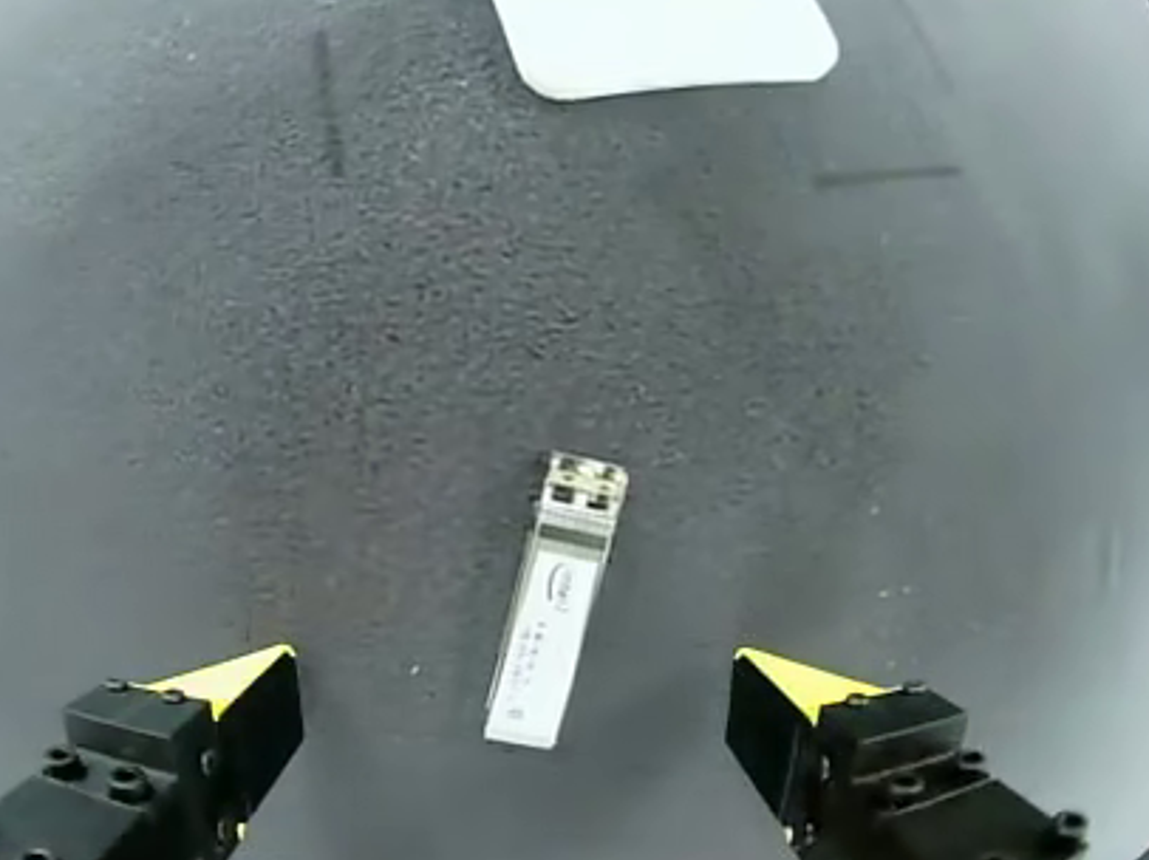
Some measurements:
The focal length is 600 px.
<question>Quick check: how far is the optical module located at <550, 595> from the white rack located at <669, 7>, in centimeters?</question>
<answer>Approximately 13.2 cm.</answer>
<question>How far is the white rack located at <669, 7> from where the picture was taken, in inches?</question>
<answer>It's 4.3 in away.</answer>
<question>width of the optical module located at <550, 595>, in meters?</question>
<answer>Just about 0.014 m.</answer>
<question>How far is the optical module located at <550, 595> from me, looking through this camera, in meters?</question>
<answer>It's roughly 0.105 m from the lens.</answer>
